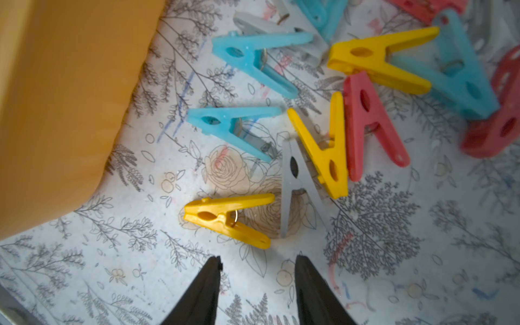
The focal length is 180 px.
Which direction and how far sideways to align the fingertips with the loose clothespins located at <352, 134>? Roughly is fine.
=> 5 centimeters to the right
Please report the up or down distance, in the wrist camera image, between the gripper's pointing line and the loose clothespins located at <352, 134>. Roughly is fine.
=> 6 centimeters up
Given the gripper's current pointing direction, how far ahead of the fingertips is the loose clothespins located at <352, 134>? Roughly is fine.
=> around 3 centimeters
